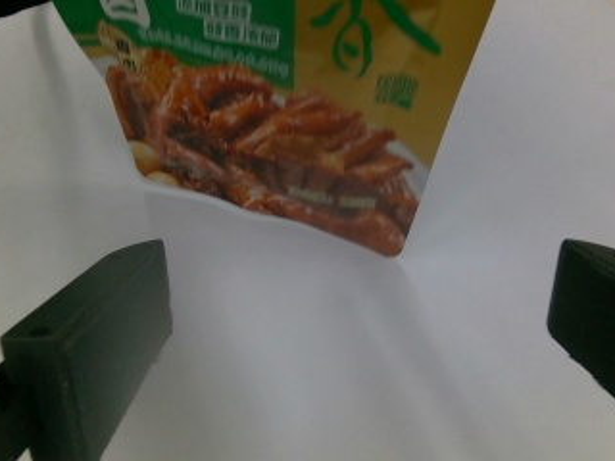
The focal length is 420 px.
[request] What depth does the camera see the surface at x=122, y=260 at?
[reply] 83mm.
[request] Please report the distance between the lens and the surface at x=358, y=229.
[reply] 218mm.
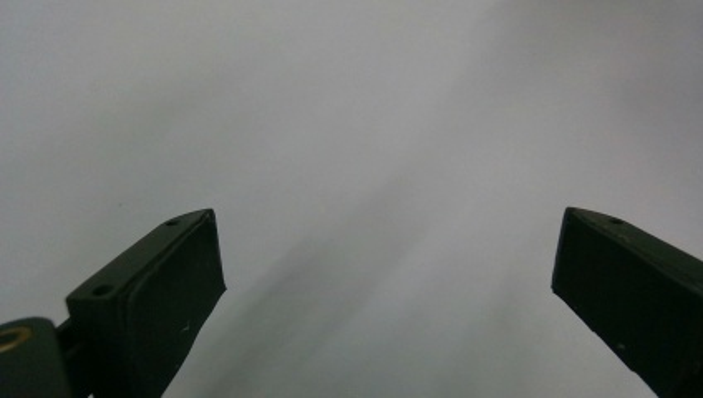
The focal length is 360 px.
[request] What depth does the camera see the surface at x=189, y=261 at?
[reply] 78mm.
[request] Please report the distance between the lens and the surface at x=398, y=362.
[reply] 136mm.
